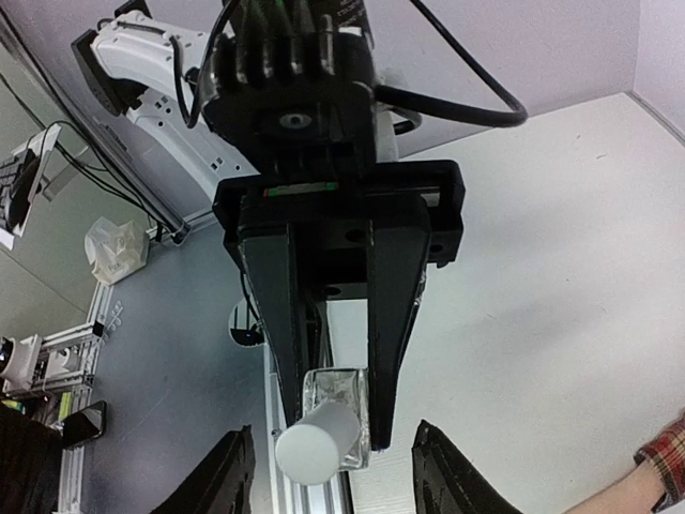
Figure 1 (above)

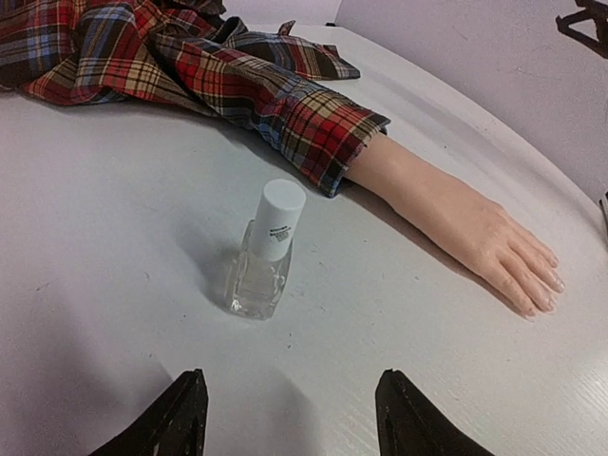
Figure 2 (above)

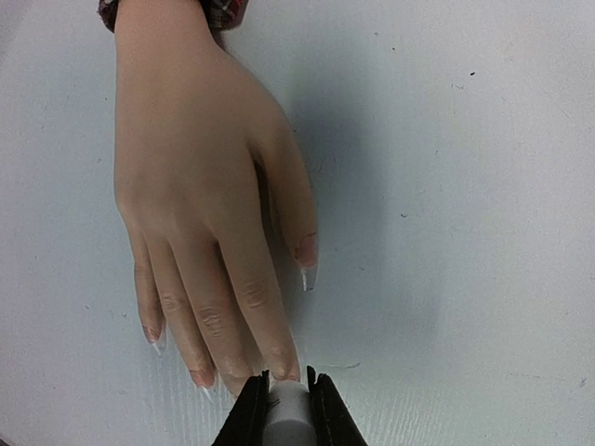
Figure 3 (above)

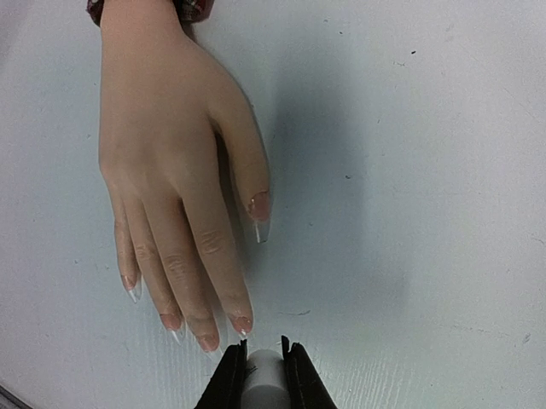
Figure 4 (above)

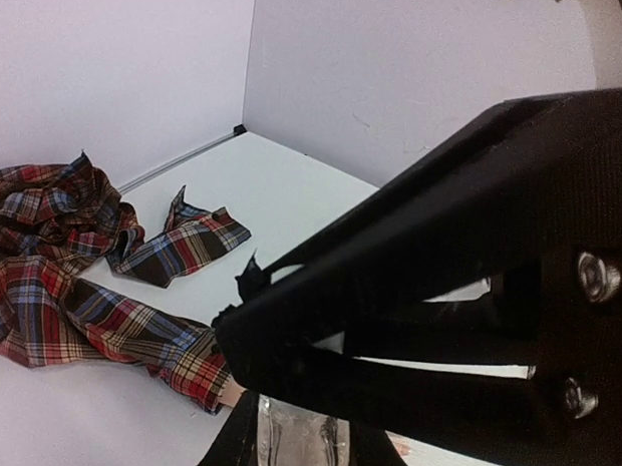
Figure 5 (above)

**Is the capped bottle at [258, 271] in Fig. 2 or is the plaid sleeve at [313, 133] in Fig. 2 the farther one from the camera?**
plaid sleeve

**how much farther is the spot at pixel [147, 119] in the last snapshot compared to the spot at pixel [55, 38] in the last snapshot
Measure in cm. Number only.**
23.4

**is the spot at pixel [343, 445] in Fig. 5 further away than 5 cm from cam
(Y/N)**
Y

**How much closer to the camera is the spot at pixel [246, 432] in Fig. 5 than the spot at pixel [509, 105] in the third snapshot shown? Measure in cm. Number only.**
7.1

